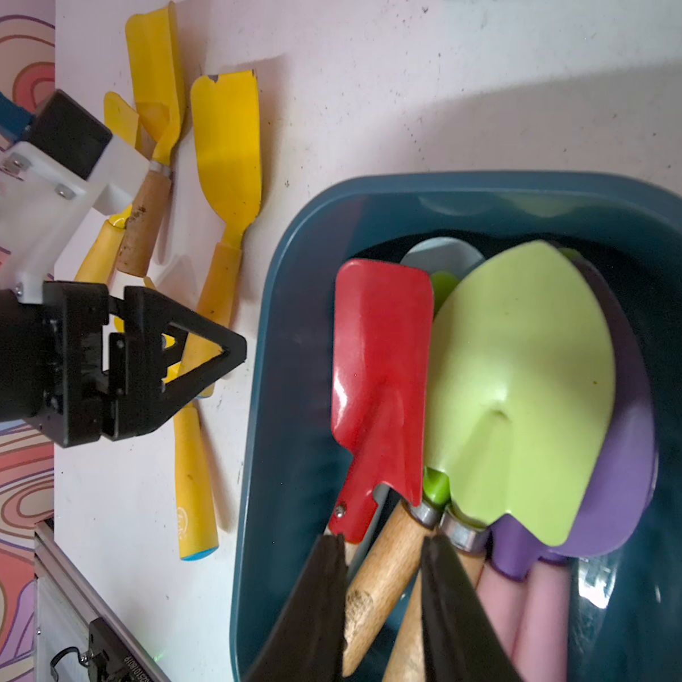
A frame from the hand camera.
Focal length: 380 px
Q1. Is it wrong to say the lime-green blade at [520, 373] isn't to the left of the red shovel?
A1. no

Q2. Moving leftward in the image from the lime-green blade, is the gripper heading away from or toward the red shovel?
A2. toward

